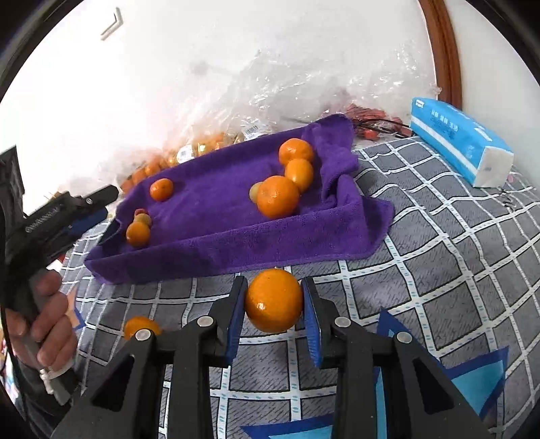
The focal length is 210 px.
which one is more distant point column 349, row 191 or point column 308, row 395 -> point column 349, row 191
When you look at this picture and think about how far things are from the camera, which would you say is nearer, point column 329, row 117 or point column 284, row 257? -> point column 284, row 257
Estimate depth: point column 426, row 337. Give it in centimeters. No need to be exact. Just the number. -> 9
Let me know the depth of point column 424, row 309. Give it in centimeters. No need to be exact. Just the number. -> 10
Depth to point column 373, row 300, please. Give it in centimeters. No need to be exact. Just the number. -> 12
